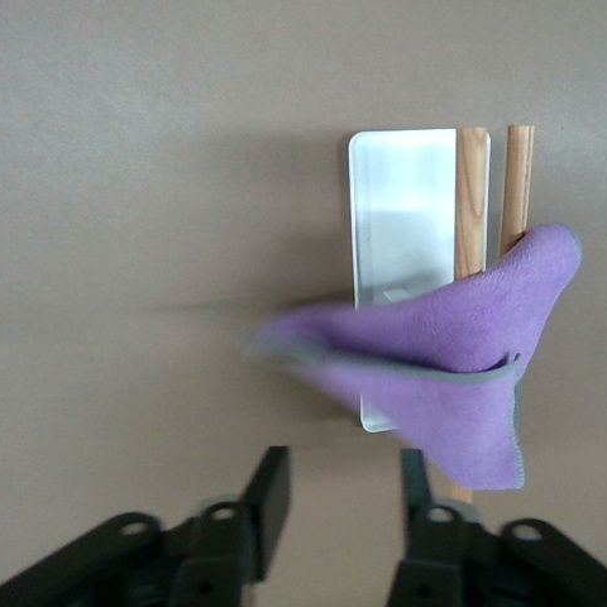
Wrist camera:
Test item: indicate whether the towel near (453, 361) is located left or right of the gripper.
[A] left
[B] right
[B]

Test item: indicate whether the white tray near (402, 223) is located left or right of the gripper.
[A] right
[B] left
[A]

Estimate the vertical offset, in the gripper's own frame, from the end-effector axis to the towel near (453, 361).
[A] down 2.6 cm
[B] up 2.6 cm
[B]

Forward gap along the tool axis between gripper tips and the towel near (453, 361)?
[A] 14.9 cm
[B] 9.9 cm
[B]

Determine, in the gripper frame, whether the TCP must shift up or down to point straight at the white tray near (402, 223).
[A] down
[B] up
[B]

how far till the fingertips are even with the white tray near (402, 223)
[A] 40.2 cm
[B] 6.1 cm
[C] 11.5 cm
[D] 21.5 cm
[D]

